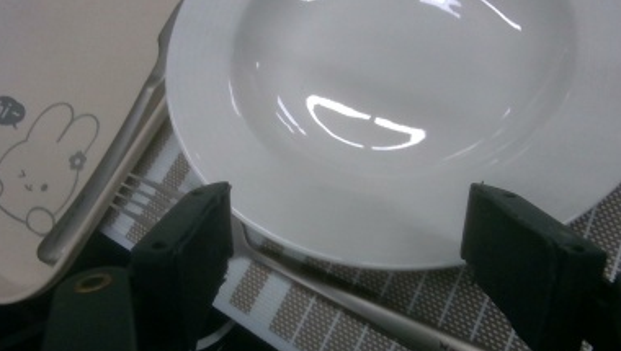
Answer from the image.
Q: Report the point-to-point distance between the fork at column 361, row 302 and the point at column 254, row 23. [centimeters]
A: 14.9 centimetres
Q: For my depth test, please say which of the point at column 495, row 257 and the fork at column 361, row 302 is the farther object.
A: the fork at column 361, row 302
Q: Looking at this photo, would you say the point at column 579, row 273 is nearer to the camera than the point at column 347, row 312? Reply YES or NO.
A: YES
